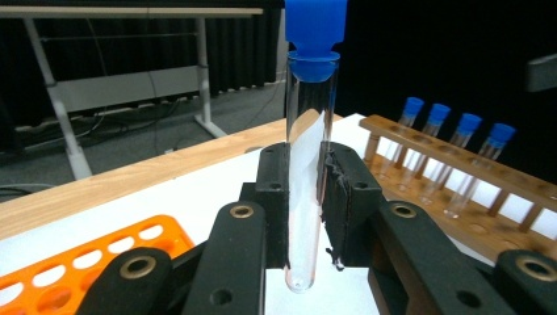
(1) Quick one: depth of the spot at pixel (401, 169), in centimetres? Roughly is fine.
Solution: 40
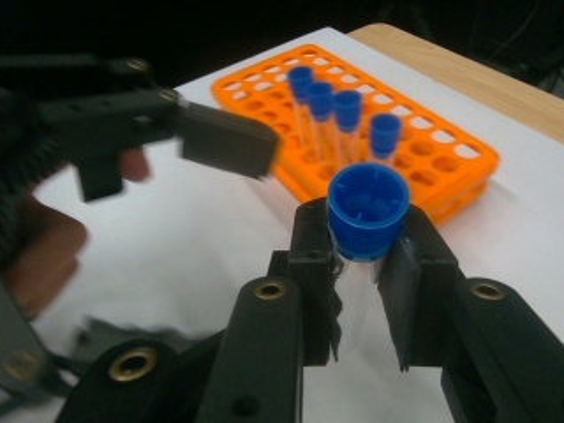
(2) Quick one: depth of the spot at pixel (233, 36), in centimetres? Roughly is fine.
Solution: 107
